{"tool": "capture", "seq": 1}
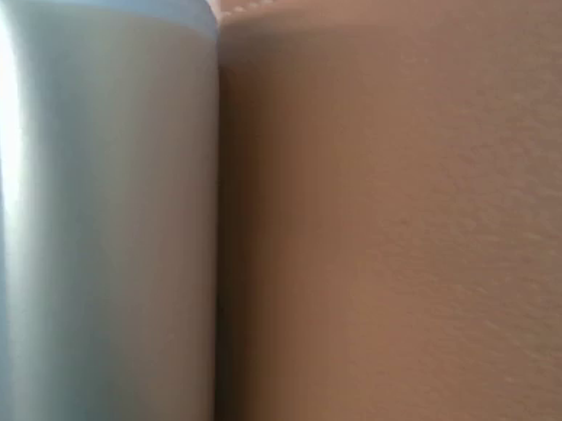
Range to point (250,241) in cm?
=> Estimated at 7.0 centimeters.
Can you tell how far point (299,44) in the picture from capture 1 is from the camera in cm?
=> The camera is 6.8 centimeters from point (299,44) in the picture from capture 1.
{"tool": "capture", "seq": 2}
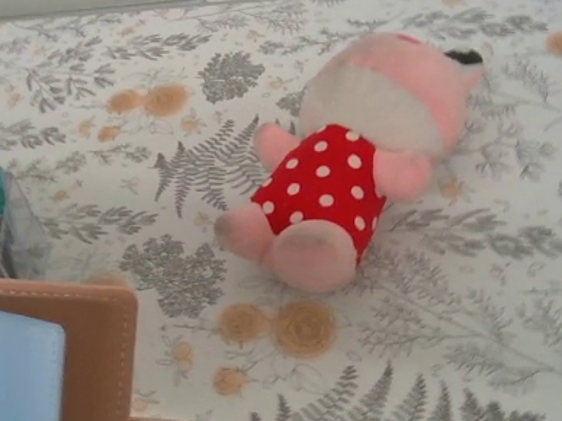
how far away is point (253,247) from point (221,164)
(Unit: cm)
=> Close to 12.4 centimeters.
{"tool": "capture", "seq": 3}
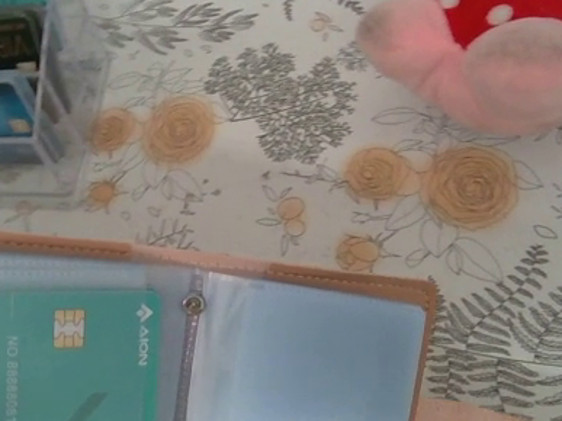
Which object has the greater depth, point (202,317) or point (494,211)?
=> Point (494,211) is more distant.
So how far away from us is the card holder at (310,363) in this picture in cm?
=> About 16.4 centimeters from the camera.
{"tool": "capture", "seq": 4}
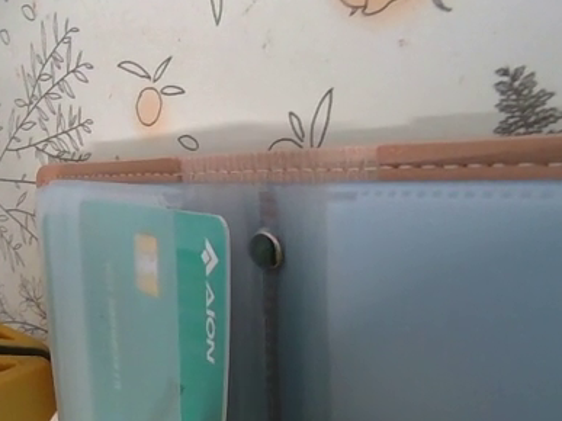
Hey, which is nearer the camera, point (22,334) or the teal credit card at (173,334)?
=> That would be the teal credit card at (173,334).
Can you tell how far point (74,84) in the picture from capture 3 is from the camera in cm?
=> 29.6 centimeters or so.
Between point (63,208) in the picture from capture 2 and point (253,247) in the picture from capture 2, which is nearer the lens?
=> It looks like point (253,247) in the picture from capture 2 is nearer.
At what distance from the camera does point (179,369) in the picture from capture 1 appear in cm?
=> Somewhere near 6.3 centimeters.
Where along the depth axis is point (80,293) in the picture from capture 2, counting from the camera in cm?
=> The camera is 15.0 centimeters from point (80,293) in the picture from capture 2.
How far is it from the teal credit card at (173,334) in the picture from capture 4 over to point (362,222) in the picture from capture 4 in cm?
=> Roughly 3.6 centimeters.
